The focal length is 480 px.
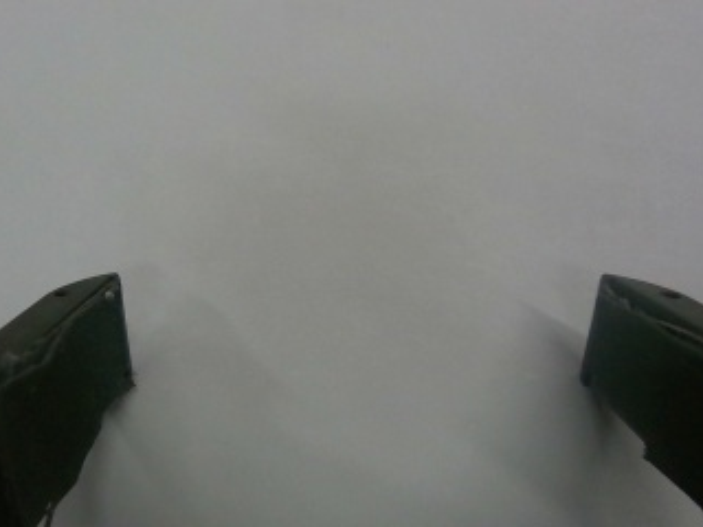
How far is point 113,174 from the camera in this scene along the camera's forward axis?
117 mm

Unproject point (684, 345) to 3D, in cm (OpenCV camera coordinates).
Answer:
(4.5, 1.1, 6.9)

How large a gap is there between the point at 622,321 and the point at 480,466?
0.128ft

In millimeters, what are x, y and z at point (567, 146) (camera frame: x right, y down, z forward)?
(57, -31, 131)

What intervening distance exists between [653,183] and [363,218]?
7.5cm

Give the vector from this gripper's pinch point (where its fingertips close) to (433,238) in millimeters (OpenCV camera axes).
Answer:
(19, -12, 2)

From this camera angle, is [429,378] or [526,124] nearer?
[429,378]

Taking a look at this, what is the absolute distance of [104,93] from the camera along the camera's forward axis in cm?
12.9

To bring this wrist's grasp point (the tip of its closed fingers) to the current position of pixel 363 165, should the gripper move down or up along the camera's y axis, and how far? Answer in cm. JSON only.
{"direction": "up", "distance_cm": 3.1}

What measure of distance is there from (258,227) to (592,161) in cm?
8.8

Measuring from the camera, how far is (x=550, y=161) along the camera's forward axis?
128mm

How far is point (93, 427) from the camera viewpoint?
0.073 m

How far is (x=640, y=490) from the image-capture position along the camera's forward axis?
0.322 feet

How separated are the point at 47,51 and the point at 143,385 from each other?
109 millimetres

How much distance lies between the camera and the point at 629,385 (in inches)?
3.07

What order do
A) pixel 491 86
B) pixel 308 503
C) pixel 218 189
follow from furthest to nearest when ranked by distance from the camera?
pixel 491 86 → pixel 218 189 → pixel 308 503

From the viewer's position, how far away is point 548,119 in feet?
0.442

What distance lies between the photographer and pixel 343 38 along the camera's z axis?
14.6 cm

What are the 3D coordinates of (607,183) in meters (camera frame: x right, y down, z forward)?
(0.064, -0.020, 0.126)

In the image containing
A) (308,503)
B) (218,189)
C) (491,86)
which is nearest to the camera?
(308,503)

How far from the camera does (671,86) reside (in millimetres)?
144

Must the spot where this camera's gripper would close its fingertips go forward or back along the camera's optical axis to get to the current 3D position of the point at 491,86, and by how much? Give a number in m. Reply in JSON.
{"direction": "forward", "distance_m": 0.027}

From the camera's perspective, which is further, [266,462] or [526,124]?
[526,124]

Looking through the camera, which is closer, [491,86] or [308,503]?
[308,503]

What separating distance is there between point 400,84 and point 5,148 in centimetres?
10.9

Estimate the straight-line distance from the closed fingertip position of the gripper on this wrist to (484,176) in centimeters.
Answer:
4.6

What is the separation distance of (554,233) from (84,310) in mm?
102
